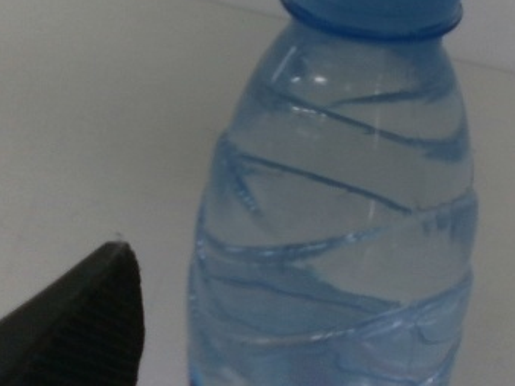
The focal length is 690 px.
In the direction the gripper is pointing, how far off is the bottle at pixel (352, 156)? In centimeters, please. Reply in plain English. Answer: Along where the gripper points, the separation between its tips and the bottle at pixel (352, 156) is 20.3 centimeters.
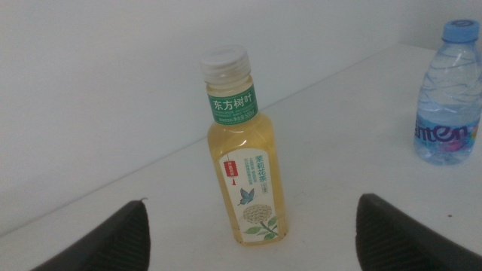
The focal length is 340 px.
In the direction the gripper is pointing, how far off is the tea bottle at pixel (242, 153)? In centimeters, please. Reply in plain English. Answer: Along where the gripper points, the separation between its tips and the tea bottle at pixel (242, 153) is 16.4 centimeters.
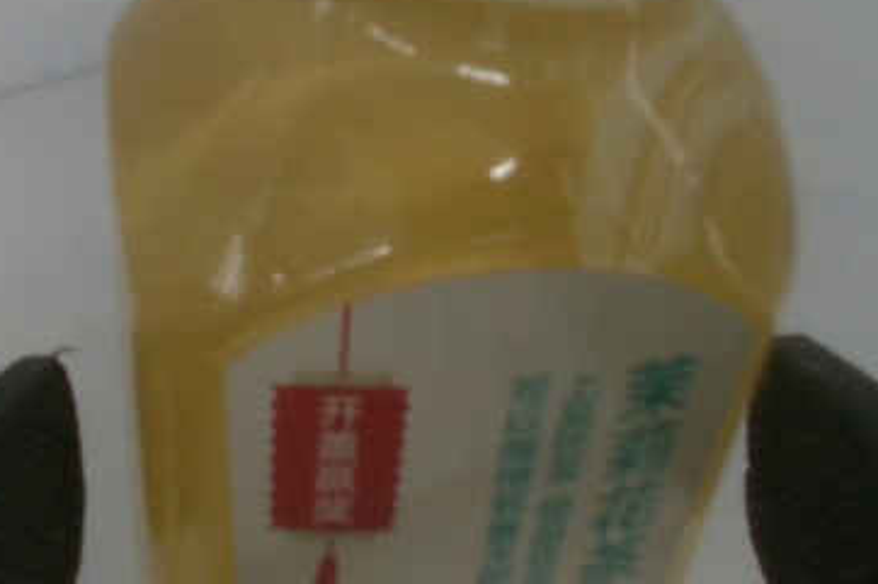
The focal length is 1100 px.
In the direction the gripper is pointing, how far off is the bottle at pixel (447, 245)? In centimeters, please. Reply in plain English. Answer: Along where the gripper points, the separation between its tips and the bottle at pixel (447, 245) is 15.4 centimeters.
